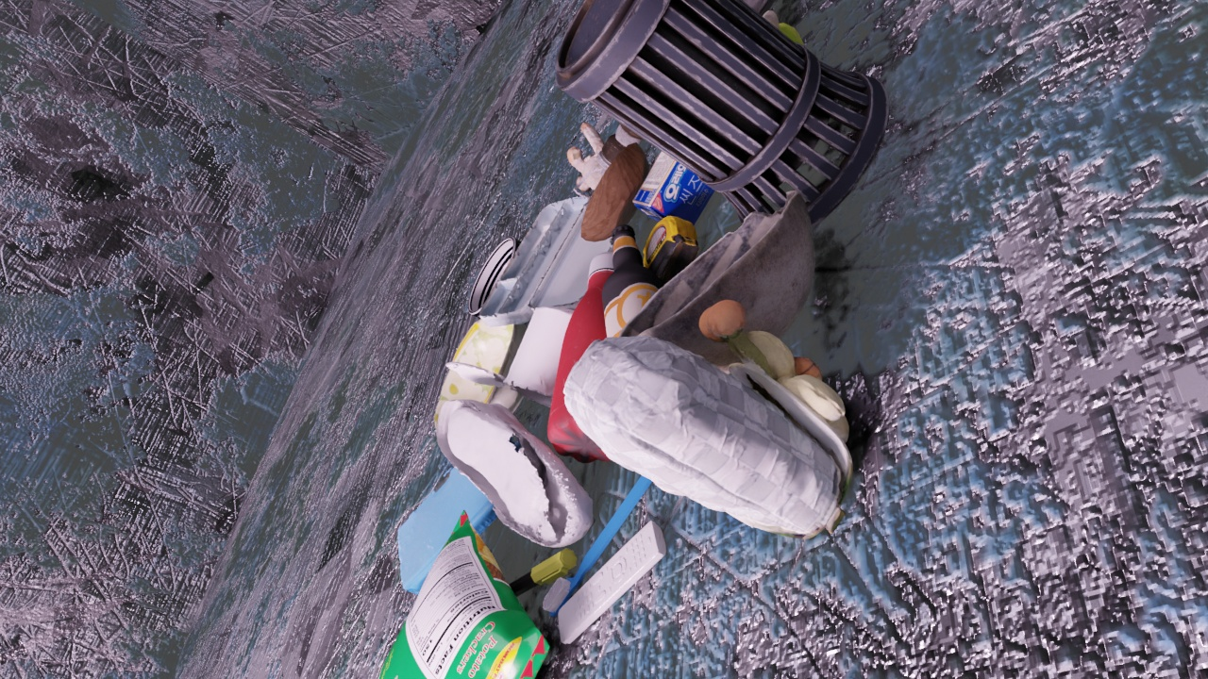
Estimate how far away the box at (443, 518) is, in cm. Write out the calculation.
Edges: (485, 496), (401, 581)
True size across the view ≈ 14.0 cm
Size in the image = √((485 - 401)² + (581 - 496)²) = 120 px
Focal length ≈ 870 px
Distance from the camera = focal length · true size / size in the image = 870 · 14.0 / 120 = 101.5 cm
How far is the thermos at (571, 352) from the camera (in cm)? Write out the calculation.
Edges: (598, 255), (594, 461)
True size across the view ≈ 20.2 cm
Size in the image = √((598 - 594)² + (461 - 255)²) = 206 px
Distance from the camera = focal length · true size / size in the image = 870 · 20.2 / 206 = 85.3 cm
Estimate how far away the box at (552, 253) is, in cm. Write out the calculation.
Edges: (585, 197), (508, 323)
True size across the view ≈ 17.8 cm
Size in the image = √((585 - 508)² + (323 - 197)²) = 148 px
Distance from the camera = focal length · true size / size in the image = 870 · 17.8 / 148 = 104.6 cm
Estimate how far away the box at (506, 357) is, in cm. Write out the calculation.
Edges: (440, 404), (571, 308)
True size across the view ≈ 17.7 cm
Size in the image = √((571 - 440)² + (404 - 308)²) = 162 px
Distance from the camera = focal length · true size / size in the image = 870 · 17.7 / 162 = 95.1 cm
